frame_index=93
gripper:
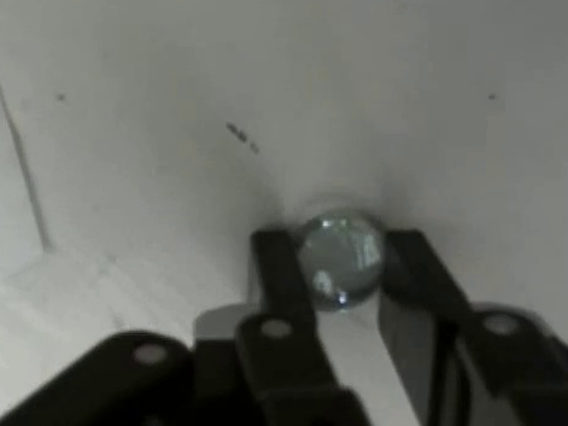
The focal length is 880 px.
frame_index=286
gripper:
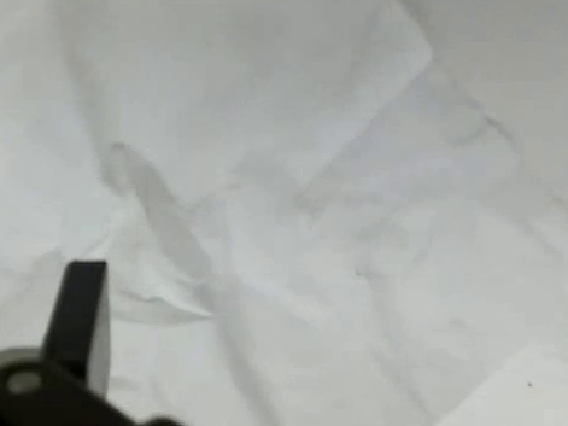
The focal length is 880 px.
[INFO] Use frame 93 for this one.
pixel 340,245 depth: 176 mm.
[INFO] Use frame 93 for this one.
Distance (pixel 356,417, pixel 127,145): 78 mm.
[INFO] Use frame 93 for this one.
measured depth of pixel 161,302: 173 mm.
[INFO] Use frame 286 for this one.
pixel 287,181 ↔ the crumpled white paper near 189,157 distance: 29 mm.
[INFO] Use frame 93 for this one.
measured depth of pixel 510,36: 172 mm.
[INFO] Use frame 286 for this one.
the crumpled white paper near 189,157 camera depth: 239 mm.
